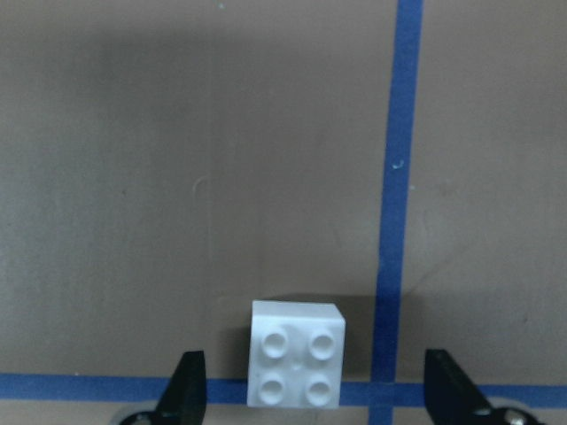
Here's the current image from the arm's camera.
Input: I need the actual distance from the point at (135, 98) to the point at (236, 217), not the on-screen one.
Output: 0.058 m
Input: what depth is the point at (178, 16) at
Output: 0.152 m
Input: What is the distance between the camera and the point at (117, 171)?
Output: 0.154 m
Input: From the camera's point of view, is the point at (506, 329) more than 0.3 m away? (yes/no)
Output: no
